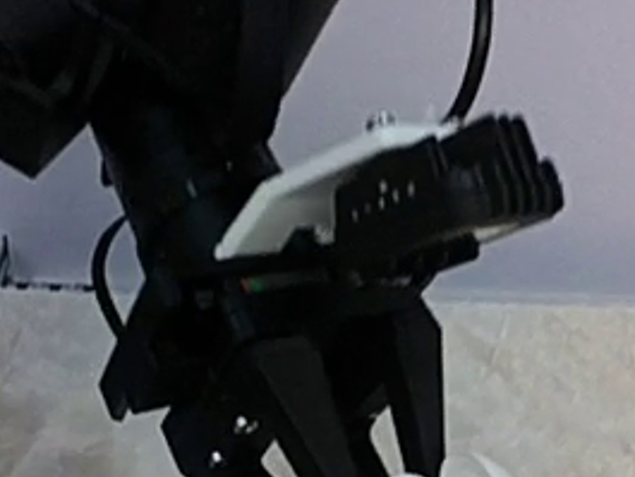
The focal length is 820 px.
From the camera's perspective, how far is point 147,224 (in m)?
0.26

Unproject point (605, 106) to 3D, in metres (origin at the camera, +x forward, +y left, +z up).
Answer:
(0.660, -0.243, 0.114)

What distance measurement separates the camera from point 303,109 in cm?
63.8

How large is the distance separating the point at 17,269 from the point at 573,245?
0.52 meters

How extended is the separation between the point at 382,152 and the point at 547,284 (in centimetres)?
63.6

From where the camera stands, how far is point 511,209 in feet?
0.57

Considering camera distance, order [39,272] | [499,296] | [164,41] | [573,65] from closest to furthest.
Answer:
[164,41] → [573,65] → [39,272] → [499,296]

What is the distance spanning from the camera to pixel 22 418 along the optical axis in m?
0.55

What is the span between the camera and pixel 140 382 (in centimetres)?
22.8

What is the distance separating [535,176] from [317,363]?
0.253 feet

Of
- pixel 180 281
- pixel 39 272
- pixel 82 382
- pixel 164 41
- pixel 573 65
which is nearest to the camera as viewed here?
pixel 180 281

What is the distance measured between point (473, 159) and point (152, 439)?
1.427ft

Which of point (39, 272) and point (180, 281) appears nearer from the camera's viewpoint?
point (180, 281)

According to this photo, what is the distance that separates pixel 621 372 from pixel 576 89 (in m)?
0.24

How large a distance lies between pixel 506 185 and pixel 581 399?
0.51 meters

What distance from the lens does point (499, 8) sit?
23.54 inches

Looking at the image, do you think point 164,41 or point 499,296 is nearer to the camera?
point 164,41

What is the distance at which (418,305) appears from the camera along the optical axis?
0.25m

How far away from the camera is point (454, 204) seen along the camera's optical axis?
0.17m

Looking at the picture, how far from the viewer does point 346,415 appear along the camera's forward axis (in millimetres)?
246

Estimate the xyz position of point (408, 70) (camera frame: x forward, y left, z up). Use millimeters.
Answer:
(625, -70, 131)

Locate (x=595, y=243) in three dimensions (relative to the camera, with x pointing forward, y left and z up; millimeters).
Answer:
(755, -266, -3)

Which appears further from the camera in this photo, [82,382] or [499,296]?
[499,296]
